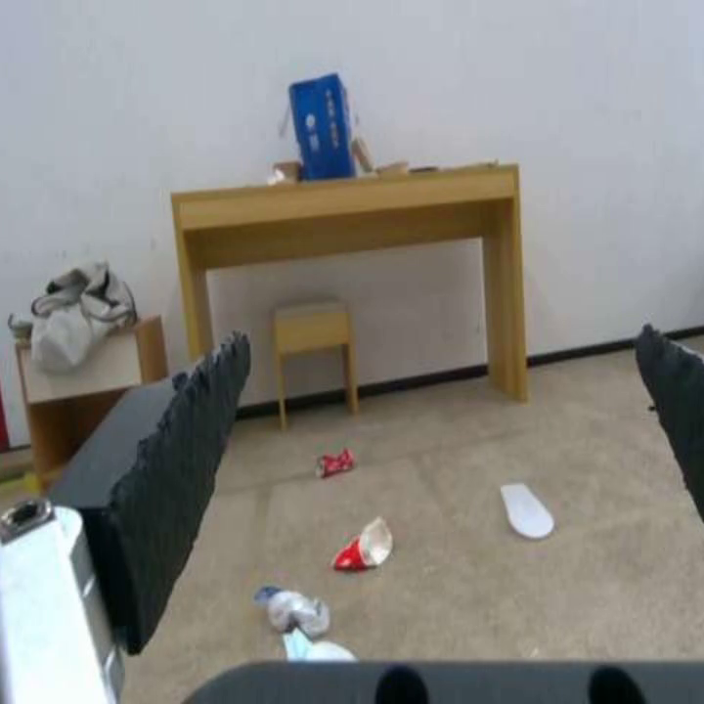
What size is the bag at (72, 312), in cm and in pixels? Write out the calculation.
Actual size ≈ 27.5 cm
Edges: (49, 283), (96, 343)
Size in the image = √((96 − 49)² + (343 − 283)²) = 76 px
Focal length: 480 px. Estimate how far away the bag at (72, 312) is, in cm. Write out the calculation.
Depth = focal length × actual size ÷ size in the image = 480 × 27.5 ÷ 76 = 173.7 cm
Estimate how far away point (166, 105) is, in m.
2.105
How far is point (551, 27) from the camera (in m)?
2.420
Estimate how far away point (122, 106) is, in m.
2.072
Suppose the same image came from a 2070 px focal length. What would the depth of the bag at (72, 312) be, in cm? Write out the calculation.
Depth = focal length × actual size ÷ size in the image = 2070 × 27.5 ÷ 76 = 749.0 cm
